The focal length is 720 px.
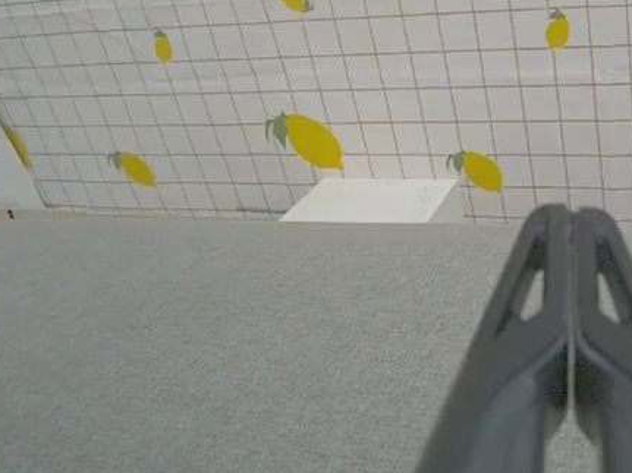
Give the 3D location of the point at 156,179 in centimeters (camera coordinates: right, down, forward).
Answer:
(-24.2, -9.5, 128.1)

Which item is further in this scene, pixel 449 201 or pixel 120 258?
pixel 449 201

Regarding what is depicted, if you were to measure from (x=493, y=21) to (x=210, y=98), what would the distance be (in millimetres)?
457

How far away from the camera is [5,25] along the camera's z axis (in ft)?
4.080

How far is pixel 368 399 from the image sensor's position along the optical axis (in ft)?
1.106

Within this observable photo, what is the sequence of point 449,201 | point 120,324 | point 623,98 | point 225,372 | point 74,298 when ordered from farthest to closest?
point 449,201
point 623,98
point 74,298
point 120,324
point 225,372

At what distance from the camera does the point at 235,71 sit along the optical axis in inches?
42.89

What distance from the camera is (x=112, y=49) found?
1171 millimetres

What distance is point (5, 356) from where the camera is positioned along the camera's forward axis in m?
0.457

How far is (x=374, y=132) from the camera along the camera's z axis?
3.388ft

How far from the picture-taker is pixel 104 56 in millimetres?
1188

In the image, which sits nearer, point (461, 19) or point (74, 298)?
point (74, 298)

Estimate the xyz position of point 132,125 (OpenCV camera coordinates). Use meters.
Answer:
(-0.269, -0.175, 1.237)

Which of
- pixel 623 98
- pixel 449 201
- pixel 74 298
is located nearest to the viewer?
pixel 74 298

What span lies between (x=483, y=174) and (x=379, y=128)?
0.523 ft

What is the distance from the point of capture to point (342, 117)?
41.13 inches

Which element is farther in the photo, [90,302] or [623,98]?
[623,98]

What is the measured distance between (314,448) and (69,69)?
103.8cm

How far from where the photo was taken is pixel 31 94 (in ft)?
4.265

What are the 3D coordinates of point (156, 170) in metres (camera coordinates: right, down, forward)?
(-0.240, -0.108, 1.269)

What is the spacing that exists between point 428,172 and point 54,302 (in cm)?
61.6

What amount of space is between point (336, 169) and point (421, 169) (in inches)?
5.33

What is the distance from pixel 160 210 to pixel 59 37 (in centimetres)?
30.4
